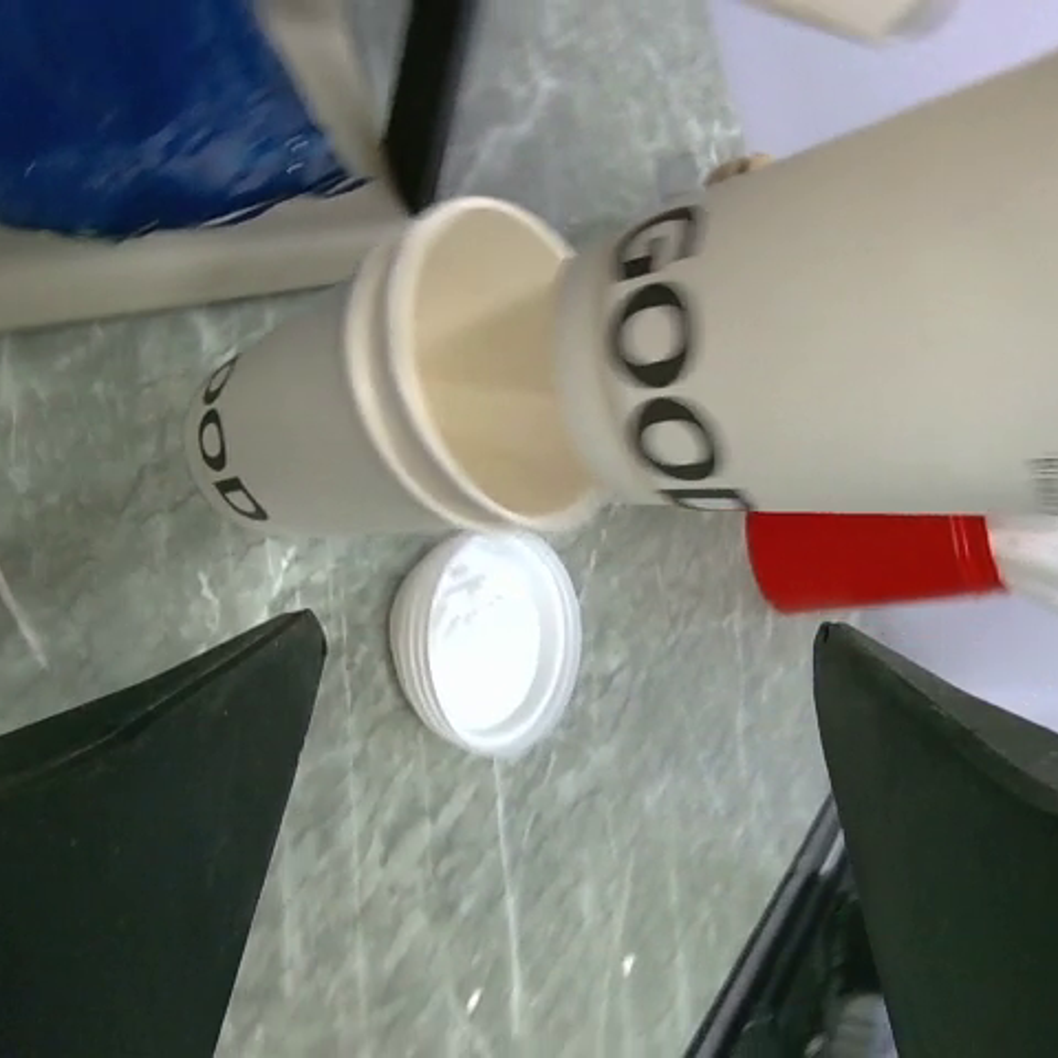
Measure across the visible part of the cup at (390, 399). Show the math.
Physical span ≈ 7.6 cm
Opposite edges: (387, 242), (393, 529)
Apparent span = √((393 - 387)² + (529 - 242)²) = 287 px
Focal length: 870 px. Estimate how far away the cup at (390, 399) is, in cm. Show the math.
Depth = focal length × physical span / apparent span = 870 × 7.6 / 287 = 23.0 cm
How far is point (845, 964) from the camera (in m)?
0.588
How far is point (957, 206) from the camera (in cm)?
12.0
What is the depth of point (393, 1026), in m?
0.317
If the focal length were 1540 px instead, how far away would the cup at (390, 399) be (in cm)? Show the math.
Depth = focal length × physical span / apparent span = 1540 × 7.6 / 287 = 40.8 cm
